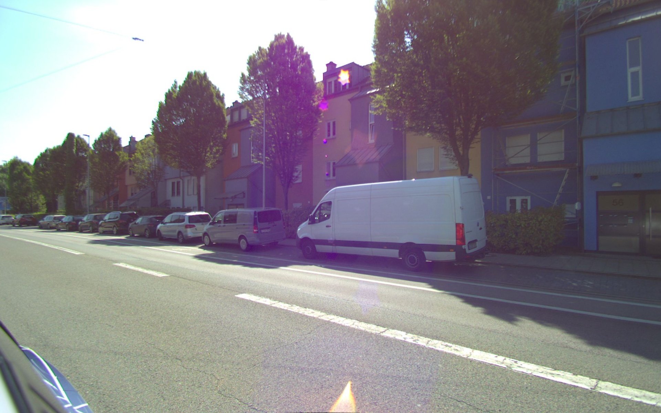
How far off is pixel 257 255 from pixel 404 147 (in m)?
10.1

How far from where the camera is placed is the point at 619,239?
37.1ft

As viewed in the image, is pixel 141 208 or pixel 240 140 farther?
pixel 141 208

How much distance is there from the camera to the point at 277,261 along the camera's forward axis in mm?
12221

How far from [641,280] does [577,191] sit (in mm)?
6324

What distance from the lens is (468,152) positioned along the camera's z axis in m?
14.4

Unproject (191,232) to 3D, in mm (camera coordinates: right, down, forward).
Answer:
(-7376, 1427, 18872)

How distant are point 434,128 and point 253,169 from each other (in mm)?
15773

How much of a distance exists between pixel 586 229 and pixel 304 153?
46.8ft

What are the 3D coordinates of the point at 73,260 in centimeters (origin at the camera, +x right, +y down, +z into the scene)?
(-790, 168, 1079)

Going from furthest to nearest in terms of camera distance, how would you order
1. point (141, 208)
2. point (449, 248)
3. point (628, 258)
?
point (141, 208)
point (628, 258)
point (449, 248)

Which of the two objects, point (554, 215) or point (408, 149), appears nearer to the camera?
point (554, 215)

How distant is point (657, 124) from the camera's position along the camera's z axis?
10746 millimetres

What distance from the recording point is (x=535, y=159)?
1506 centimetres

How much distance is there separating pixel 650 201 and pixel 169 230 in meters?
21.7

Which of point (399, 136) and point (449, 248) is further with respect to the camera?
point (399, 136)

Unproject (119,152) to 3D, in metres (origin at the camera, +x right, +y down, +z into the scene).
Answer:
(-24.15, -5.98, 40.38)

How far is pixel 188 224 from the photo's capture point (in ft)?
62.0

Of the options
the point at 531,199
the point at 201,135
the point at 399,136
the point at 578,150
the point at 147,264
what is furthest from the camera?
the point at 201,135

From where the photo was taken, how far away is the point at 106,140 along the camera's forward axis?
3903 centimetres

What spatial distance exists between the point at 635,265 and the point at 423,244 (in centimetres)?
568

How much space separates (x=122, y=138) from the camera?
40.5 m

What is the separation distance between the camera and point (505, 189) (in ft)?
51.9
